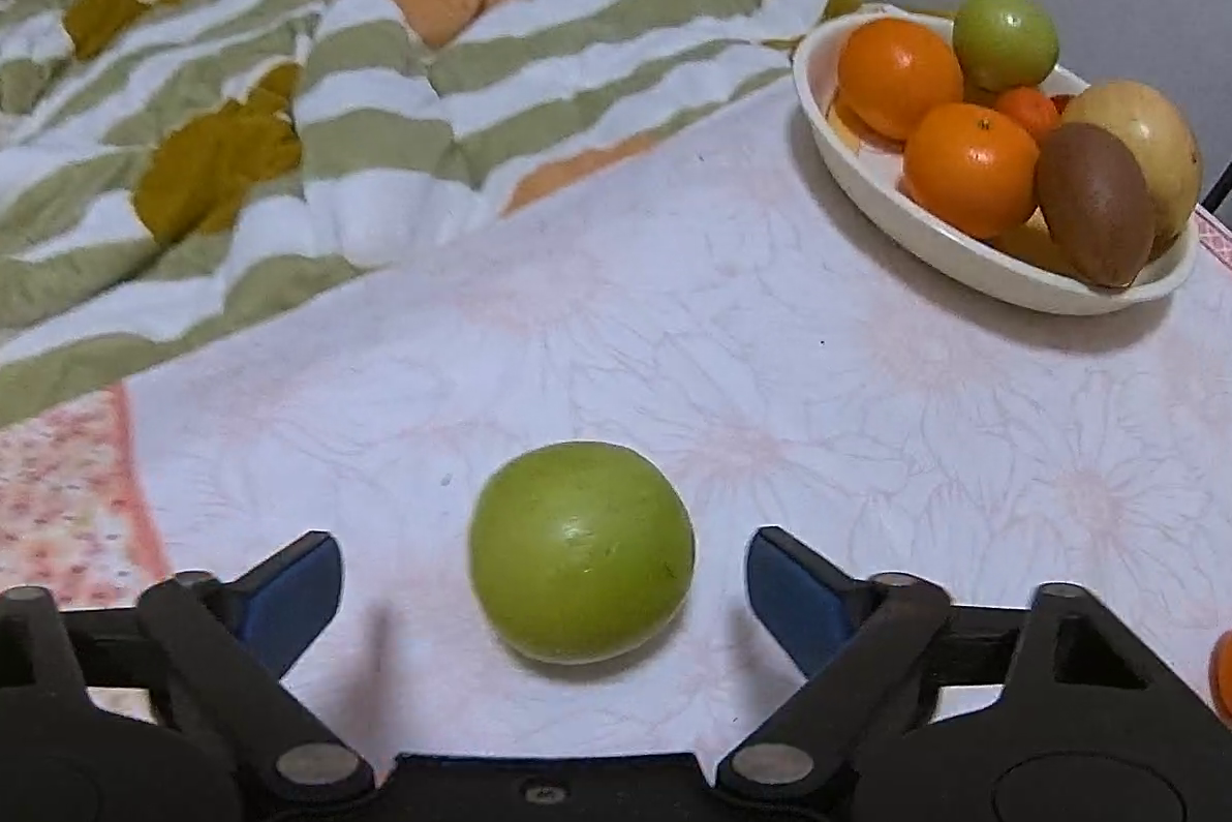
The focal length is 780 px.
lens-to-green round fruit at (583, 540) distance: 6.2 inches
the green round fruit at (583, 540) measured width: 2.0 inches
nearest to cam (the green-striped quilt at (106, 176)|the kiwi): The kiwi
